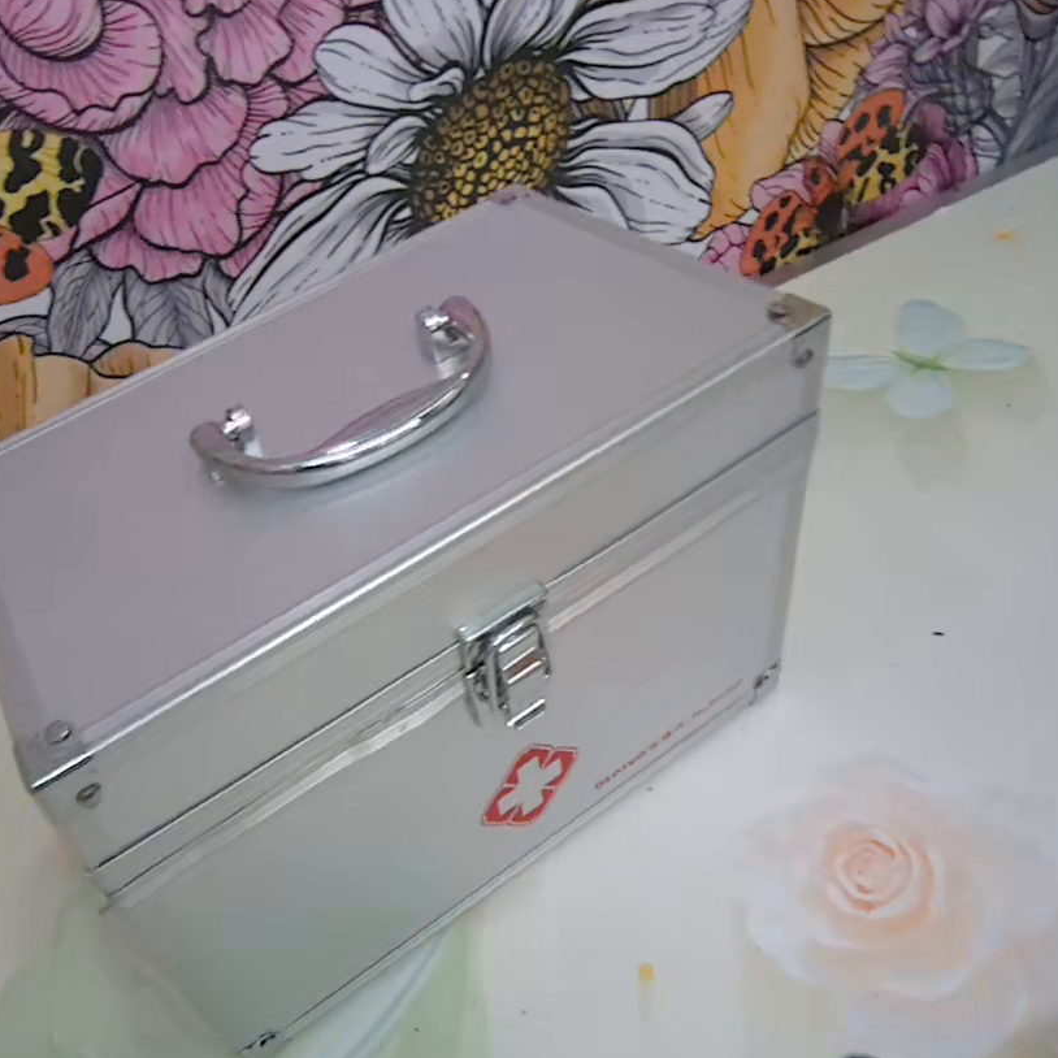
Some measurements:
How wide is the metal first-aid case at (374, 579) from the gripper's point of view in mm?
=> 242 millimetres
